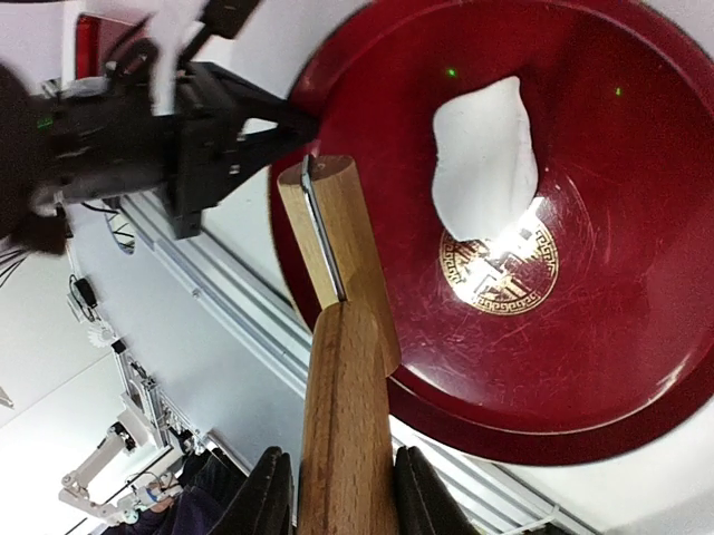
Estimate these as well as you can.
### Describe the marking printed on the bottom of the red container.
A gold circular emblem with a patterned border

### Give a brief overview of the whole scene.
A gripper at the bottom of the view holds a wooden-handled tool over a round, glossy container with a pale lump inside. Another black robotic gripper reaches in from the left. Metal rails, cables and other equipment are visible in the background on the left.

### For this photo, is the ragged white dough @ (485, 156) or pixel (542, 517) closer to the camera?
the ragged white dough @ (485, 156)

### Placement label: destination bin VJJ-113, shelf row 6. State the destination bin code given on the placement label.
The destination bin code is VJJ-113.

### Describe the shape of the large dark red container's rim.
Round, with a curved rim

